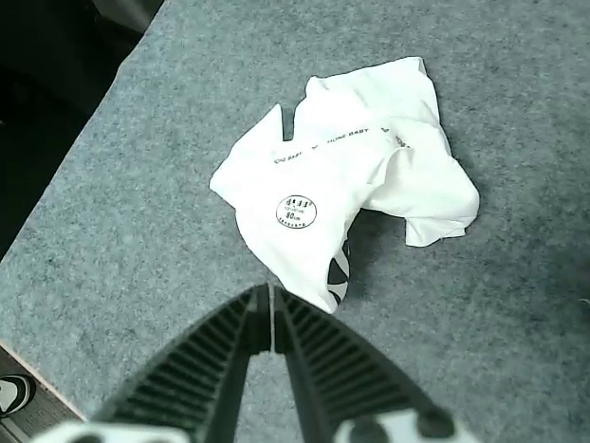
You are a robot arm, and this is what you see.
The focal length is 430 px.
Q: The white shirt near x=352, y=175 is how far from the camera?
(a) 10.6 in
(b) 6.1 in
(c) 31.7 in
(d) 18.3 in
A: a
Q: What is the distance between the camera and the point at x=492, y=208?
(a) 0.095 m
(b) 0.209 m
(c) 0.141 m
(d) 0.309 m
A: d
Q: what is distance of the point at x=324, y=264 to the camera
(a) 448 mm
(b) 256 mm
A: b
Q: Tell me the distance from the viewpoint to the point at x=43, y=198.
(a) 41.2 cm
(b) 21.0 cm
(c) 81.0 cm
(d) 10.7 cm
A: a
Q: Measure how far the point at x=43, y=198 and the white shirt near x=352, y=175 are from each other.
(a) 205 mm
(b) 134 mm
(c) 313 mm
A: c
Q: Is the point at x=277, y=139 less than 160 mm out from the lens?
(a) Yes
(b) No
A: b
